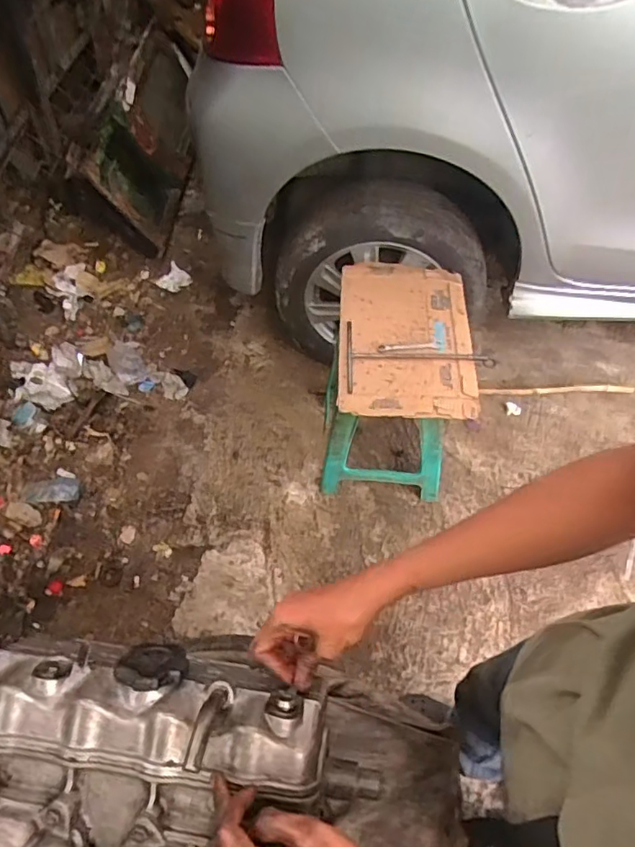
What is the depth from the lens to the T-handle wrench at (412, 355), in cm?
121.7
